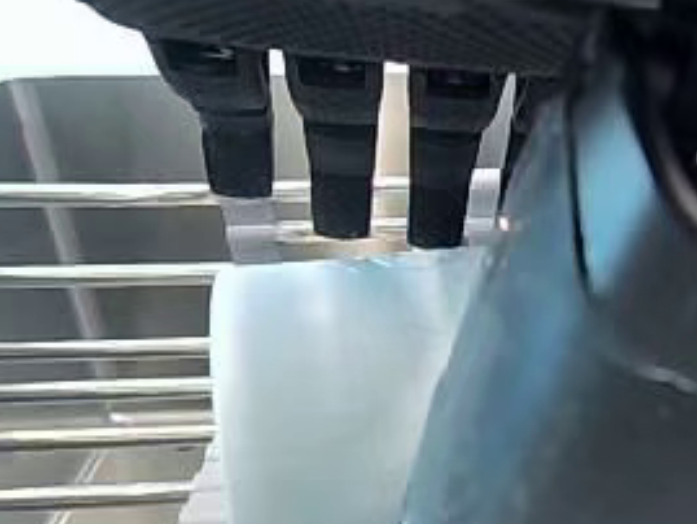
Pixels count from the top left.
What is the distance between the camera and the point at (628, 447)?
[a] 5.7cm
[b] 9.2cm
a
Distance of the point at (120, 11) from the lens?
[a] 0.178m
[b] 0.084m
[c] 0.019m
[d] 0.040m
b
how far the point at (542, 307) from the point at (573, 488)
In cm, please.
1.5cm
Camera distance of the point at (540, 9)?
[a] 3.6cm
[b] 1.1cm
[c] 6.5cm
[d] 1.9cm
c
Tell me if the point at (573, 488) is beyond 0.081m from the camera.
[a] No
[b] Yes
a
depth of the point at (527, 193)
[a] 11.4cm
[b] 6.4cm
b
